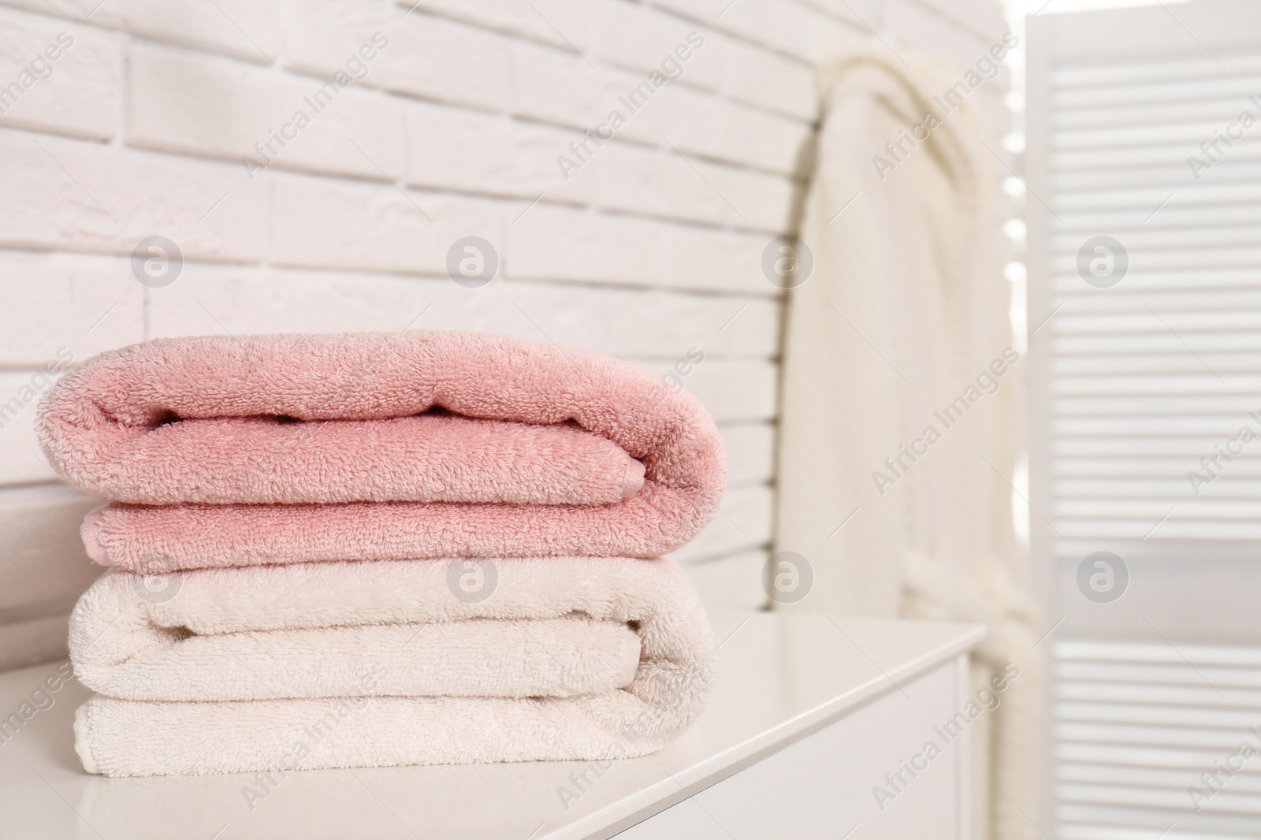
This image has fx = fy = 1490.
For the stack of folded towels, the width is 0.300 metres.
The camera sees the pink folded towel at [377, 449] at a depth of 0.742 metres.
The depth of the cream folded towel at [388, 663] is 0.753 metres.
